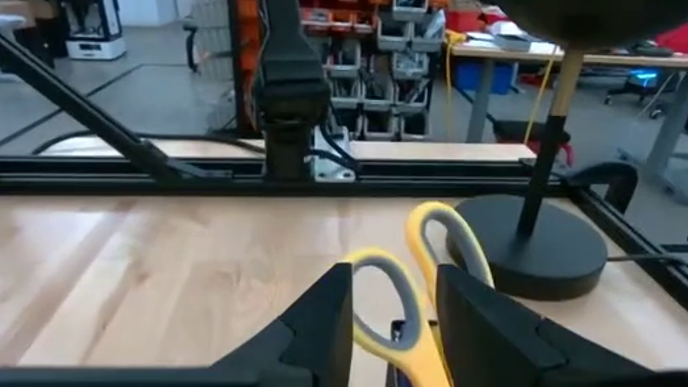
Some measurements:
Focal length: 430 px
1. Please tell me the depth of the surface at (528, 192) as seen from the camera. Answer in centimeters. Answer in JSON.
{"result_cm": 40.1}
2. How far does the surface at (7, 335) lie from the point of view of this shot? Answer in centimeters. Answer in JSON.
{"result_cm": 31.4}
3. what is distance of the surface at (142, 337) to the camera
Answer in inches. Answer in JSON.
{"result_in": 12.5}
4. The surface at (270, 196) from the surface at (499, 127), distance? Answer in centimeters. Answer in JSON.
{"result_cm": 203.3}
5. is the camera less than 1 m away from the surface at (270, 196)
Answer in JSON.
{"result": true}
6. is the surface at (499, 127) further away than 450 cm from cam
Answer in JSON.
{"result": false}
